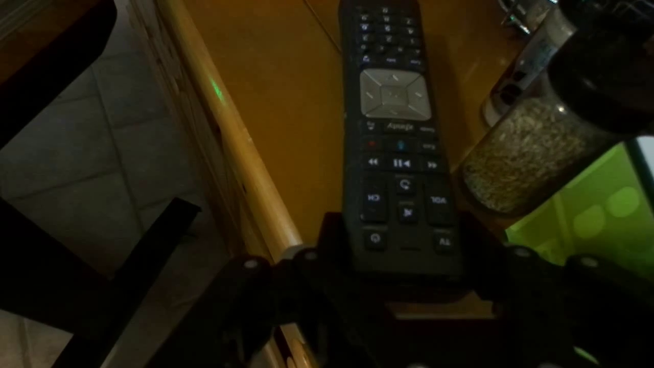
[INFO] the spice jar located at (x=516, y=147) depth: 18 centimetres
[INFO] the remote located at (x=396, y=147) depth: 16 centimetres
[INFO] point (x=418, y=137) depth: 17 centimetres
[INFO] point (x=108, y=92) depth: 115 centimetres
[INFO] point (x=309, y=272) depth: 11 centimetres
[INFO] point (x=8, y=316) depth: 84 centimetres
